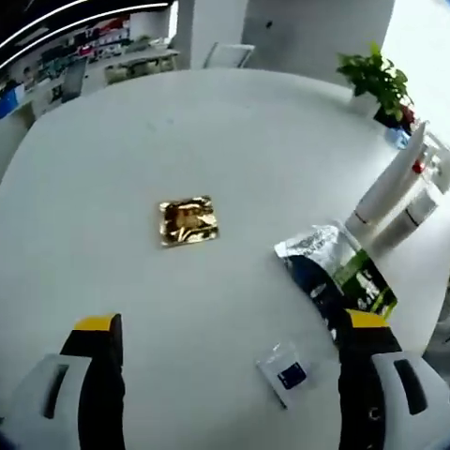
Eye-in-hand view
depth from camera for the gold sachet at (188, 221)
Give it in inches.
8.6

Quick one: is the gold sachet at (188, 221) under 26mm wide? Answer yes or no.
No.

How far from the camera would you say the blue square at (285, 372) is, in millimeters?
140

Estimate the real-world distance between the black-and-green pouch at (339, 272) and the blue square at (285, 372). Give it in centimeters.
12.5

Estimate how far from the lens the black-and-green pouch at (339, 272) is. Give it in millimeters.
196

